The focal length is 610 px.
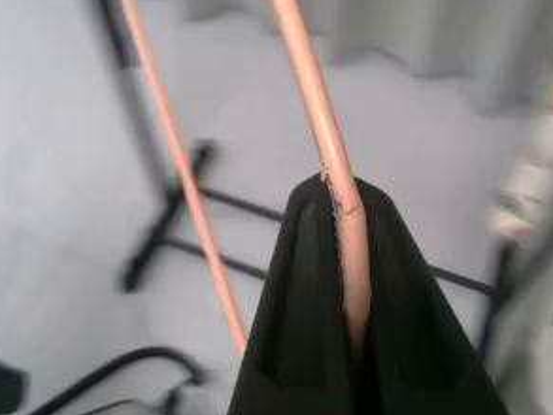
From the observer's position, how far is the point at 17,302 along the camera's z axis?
124.4cm

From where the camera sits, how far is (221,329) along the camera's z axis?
3.902ft

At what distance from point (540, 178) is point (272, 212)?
2.589 feet

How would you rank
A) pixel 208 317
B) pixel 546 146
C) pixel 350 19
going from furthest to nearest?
1. pixel 350 19
2. pixel 208 317
3. pixel 546 146

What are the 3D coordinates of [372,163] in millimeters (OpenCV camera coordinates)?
(225, -104, 1418)

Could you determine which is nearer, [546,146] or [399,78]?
[546,146]

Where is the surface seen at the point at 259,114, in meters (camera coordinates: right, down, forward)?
(-0.040, -0.229, 1.491)

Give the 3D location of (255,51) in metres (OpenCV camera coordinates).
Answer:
(-0.052, -0.404, 1.582)

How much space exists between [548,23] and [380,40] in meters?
0.418

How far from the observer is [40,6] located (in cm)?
166.8

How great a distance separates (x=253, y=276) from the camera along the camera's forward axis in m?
1.247

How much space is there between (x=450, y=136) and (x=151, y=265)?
748mm

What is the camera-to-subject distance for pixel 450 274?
125.5cm

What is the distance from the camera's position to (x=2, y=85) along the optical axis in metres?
1.541

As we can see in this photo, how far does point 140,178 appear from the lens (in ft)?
4.579

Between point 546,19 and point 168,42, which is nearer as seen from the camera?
point 546,19

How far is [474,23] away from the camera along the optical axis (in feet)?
4.479

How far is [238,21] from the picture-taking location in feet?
5.360

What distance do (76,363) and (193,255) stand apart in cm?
31.0

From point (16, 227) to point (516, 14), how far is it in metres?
1.144

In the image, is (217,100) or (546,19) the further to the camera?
(217,100)

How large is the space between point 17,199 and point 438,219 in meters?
0.939

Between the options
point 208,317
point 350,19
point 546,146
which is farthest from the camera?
point 350,19
